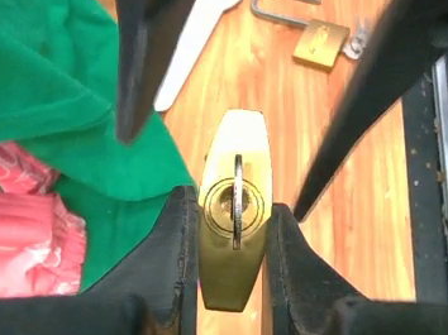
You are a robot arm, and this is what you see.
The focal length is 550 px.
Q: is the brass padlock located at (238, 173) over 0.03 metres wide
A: no
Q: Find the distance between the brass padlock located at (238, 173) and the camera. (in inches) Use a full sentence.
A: The distance from the camera to the brass padlock located at (238, 173) is 4.9 inches.
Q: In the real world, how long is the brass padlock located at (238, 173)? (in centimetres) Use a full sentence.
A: At its longest, the brass padlock located at (238, 173) measures roughly 4.9 centimetres.
